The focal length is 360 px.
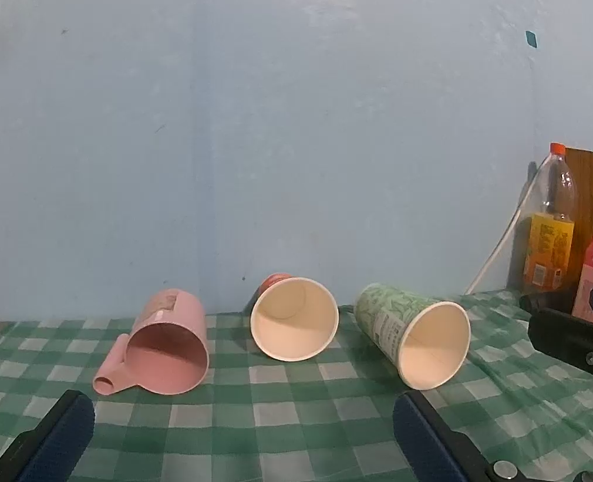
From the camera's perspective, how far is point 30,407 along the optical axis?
0.231m

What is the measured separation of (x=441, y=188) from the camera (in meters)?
0.503

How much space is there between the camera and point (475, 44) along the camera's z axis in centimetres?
46.3

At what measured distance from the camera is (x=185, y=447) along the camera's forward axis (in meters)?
0.225

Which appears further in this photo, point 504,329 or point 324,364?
point 504,329

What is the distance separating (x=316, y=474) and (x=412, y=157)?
412 millimetres

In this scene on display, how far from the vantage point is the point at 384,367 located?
1.147 ft

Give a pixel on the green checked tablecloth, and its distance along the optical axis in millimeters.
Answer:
[244, 455], 223 millimeters

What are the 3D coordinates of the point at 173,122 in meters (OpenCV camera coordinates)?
(-0.140, -0.144, 0.394)

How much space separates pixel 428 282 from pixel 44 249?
552 mm

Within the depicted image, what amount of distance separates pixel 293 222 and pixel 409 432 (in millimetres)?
376

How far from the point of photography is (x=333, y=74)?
428mm

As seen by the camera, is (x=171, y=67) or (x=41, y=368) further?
(x=171, y=67)

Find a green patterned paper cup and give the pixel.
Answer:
(417, 341)

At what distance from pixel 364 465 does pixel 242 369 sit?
0.161m

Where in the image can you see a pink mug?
(165, 353)

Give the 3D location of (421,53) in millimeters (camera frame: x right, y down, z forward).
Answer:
(187, -270, 448)

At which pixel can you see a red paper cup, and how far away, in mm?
[294, 317], 390 mm

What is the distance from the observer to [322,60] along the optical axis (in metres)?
0.420

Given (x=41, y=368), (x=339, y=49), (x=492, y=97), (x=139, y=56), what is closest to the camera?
(x=41, y=368)

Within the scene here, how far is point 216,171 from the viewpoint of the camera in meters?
0.421
